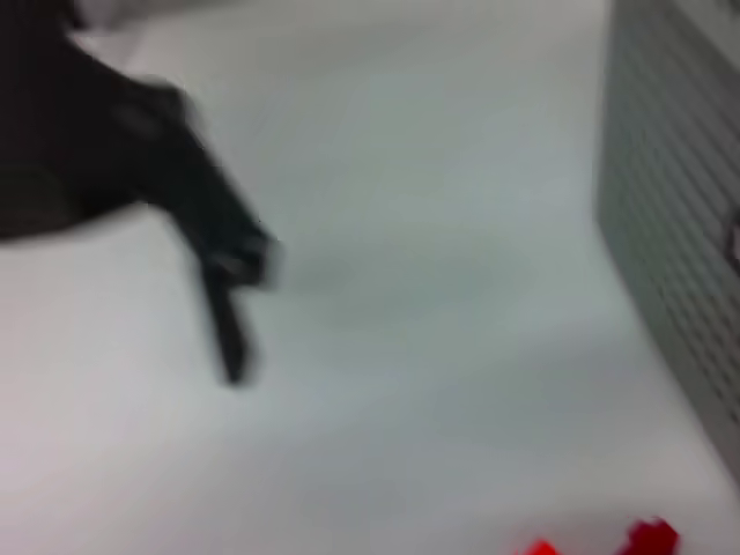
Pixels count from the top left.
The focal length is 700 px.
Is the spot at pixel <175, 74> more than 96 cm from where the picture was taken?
nope
